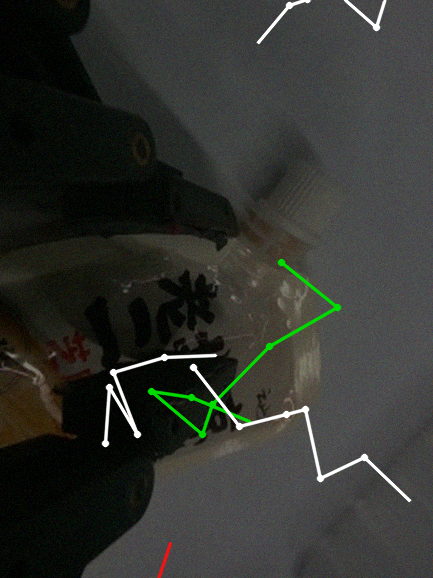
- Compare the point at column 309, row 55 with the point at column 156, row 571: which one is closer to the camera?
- The point at column 309, row 55
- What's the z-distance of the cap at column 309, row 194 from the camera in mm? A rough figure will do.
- 103 millimeters
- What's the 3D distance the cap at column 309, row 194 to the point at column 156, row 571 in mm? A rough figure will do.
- 167 millimeters
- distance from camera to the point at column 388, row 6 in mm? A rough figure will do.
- 106 millimeters
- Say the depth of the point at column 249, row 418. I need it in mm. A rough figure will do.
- 127 millimeters
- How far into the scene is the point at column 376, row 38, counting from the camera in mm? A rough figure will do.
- 109 millimeters
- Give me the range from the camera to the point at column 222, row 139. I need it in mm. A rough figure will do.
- 105 millimeters
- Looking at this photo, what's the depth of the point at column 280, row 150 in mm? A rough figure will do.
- 112 millimeters
